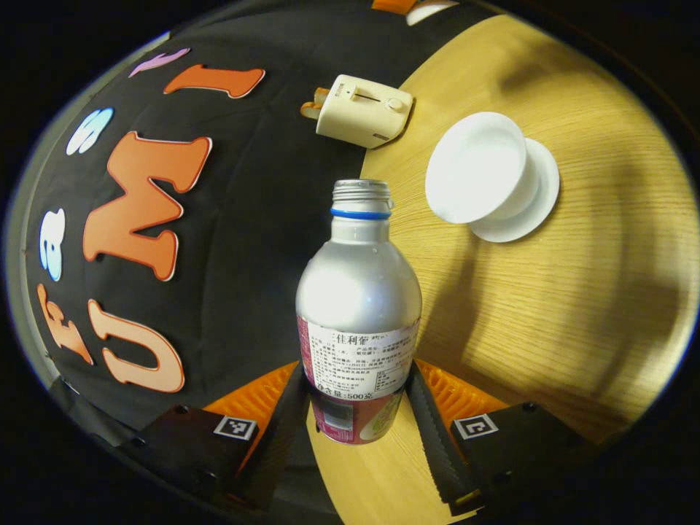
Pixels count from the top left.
- How far is pixel (x=317, y=108) from where the picture was taken? I need it in cm.
- Maybe 39.1 cm.
- Quick one: depth of pixel (x=418, y=368)? I need it in cm.
- Close to 12.1 cm.
- Answer this for the image: pixel (x=397, y=106) closer to the camera than pixel (x=172, y=216)? (yes/no)
- Yes.
